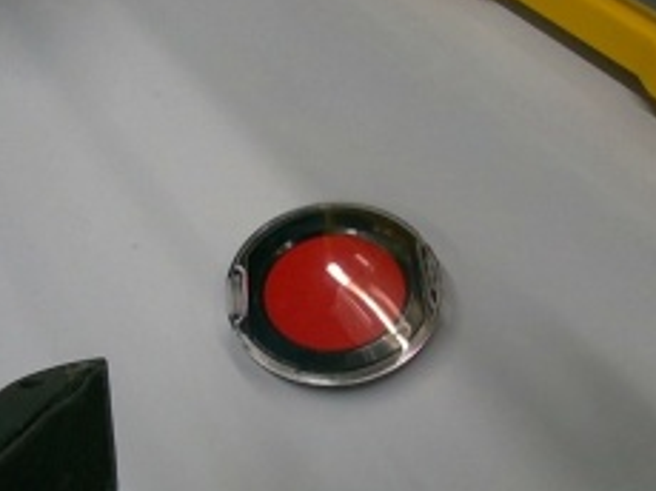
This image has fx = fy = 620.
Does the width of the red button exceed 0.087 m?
No.
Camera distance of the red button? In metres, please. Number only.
0.180
